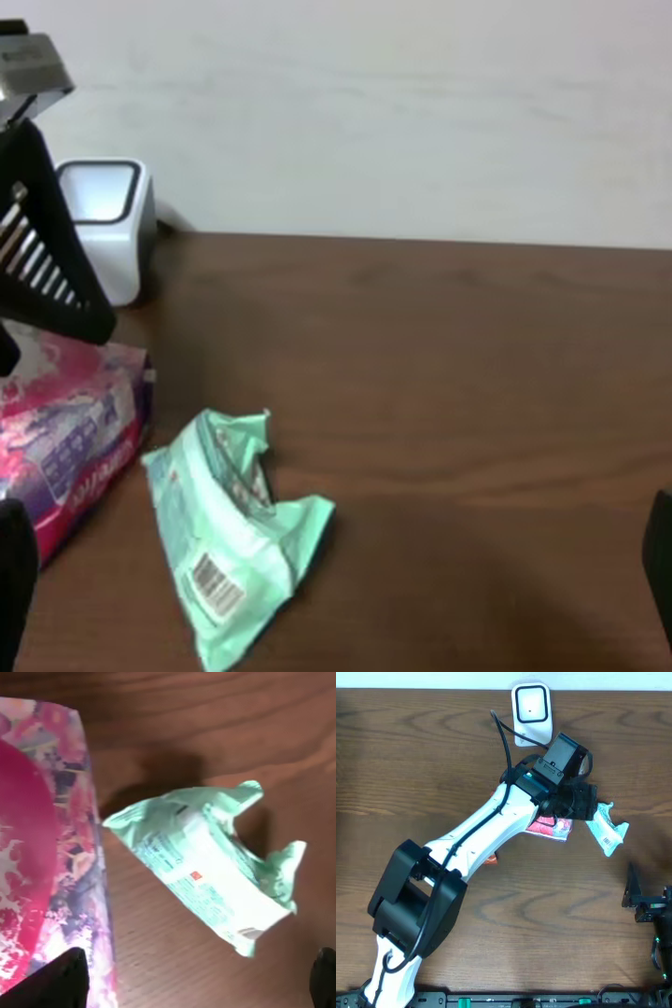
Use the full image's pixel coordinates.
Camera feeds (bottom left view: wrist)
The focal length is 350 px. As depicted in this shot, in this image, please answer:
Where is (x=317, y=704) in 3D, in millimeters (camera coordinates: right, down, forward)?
(111, -100, 248)

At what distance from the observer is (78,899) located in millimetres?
131

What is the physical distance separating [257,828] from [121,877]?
9.7 centimetres

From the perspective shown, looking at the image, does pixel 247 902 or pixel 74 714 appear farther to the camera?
pixel 247 902

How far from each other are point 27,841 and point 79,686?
10.0 centimetres

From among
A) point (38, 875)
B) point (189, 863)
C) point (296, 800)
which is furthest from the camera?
point (296, 800)

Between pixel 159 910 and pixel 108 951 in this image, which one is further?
pixel 159 910

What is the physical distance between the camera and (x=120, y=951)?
0.196 metres

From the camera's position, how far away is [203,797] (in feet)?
0.548

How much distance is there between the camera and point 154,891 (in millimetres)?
202

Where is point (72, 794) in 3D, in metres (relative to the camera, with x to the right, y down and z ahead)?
(-0.035, -0.017, 0.132)

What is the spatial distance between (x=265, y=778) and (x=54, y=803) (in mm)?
151

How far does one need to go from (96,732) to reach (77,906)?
9.9 cm

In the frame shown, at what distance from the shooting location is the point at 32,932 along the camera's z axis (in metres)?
0.120

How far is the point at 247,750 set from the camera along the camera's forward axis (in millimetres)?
224

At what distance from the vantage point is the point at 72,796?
13.2 cm

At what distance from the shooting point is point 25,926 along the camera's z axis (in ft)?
0.390

